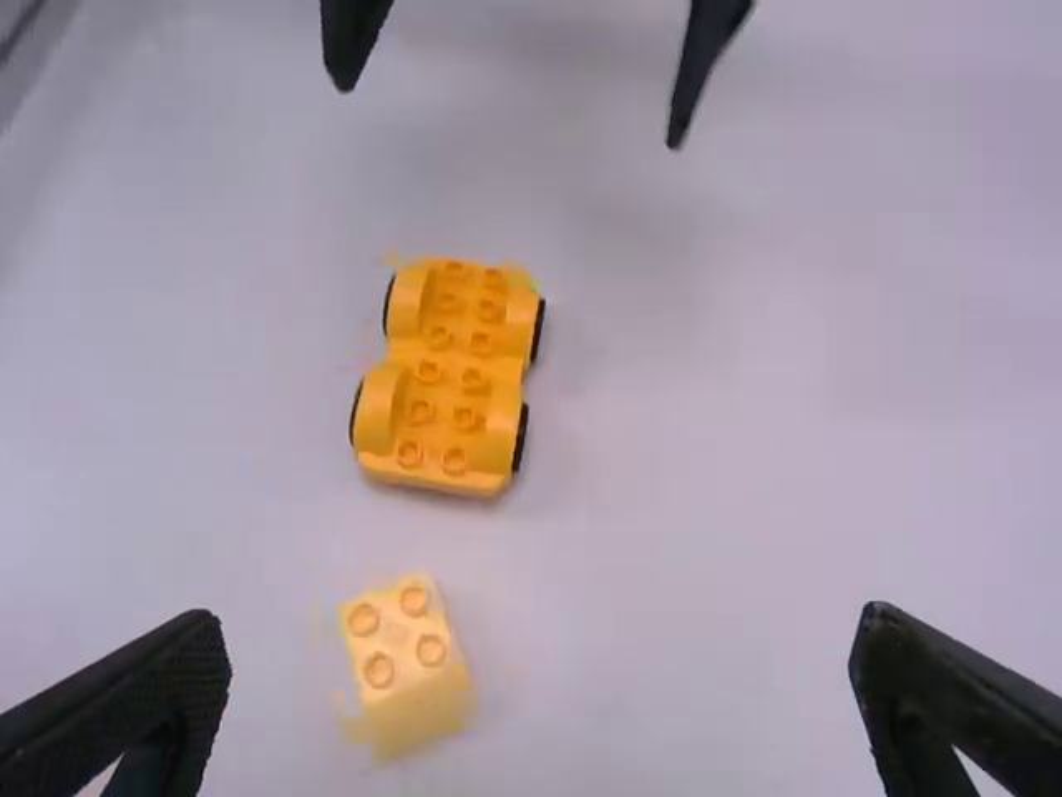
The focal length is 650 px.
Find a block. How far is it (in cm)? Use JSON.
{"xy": [407, 666], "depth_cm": 19.6}
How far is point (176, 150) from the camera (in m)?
0.303
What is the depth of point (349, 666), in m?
0.212
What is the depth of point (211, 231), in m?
0.284
